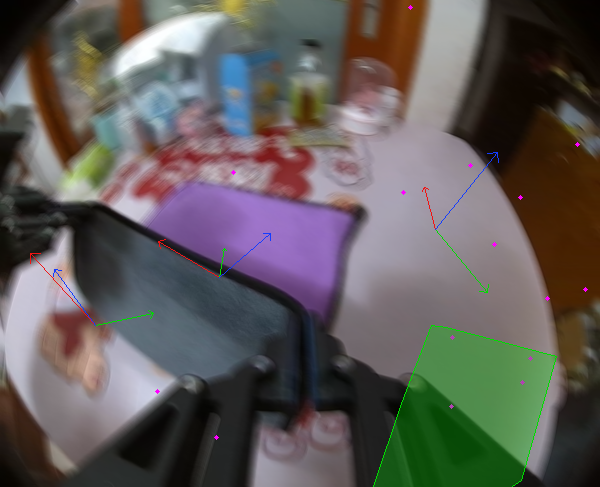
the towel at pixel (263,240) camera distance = 267 millimetres
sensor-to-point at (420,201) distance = 326 millimetres
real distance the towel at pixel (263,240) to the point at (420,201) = 254 millimetres
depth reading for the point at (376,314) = 227 millimetres
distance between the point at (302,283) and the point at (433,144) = 501 millimetres
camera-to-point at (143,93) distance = 304 millimetres
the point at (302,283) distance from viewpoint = 239 millimetres
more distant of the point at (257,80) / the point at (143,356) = the point at (257,80)
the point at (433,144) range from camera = 454 millimetres
